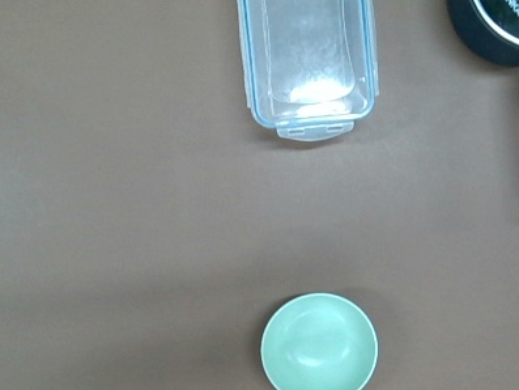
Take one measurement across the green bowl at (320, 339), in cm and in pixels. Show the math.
Actual size ≈ 13.5 cm
Edges: (262, 350), (377, 350)
Size in the image = 377 - 262 = 115 px
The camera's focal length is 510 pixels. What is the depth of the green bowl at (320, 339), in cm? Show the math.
Distance = focal length × actual size / size in the image = 510 × 13.5 / 115 = 59.9 cm
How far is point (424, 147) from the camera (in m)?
0.608
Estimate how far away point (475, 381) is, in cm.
64.0
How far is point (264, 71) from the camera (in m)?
0.545
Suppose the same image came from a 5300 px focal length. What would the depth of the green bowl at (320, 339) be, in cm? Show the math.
Distance = focal length × actual size / size in the image = 5300 × 13.5 / 115 = 622.2 cm
